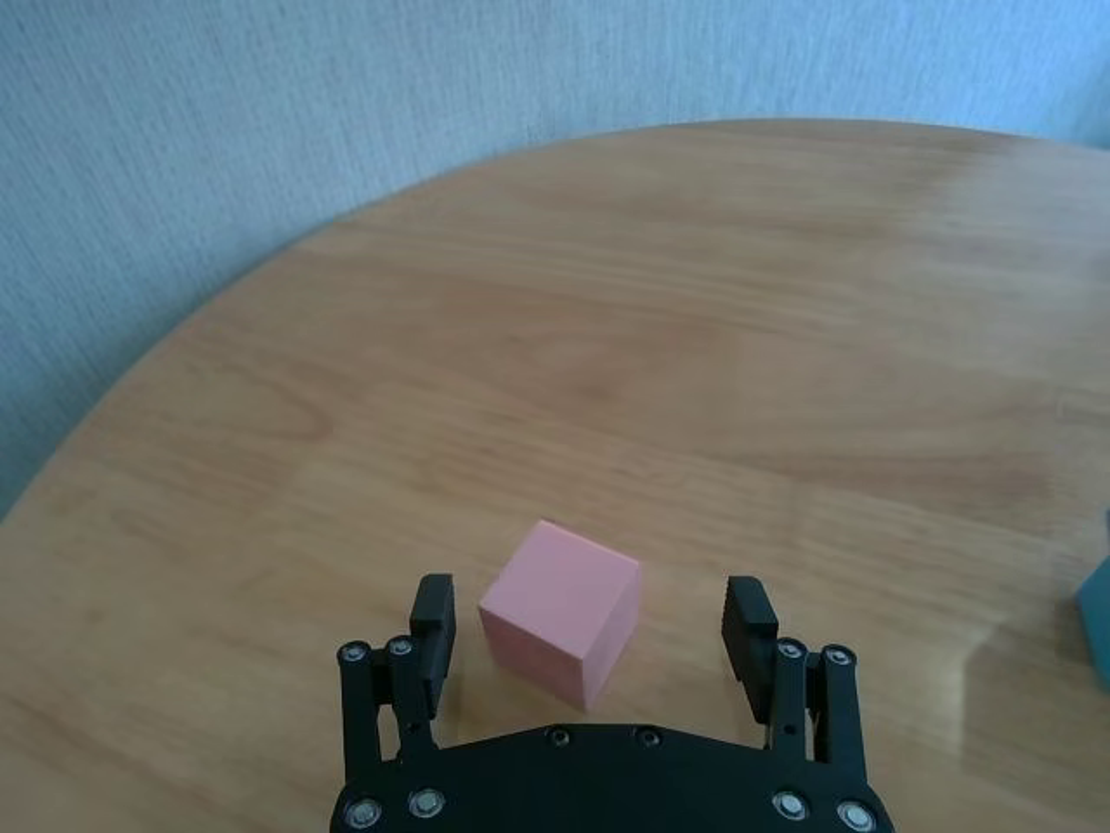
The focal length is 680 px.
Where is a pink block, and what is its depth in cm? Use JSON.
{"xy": [561, 606], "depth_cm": 16.4}
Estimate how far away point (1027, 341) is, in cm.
26.6
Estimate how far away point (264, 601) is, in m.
0.206
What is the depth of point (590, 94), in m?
0.451
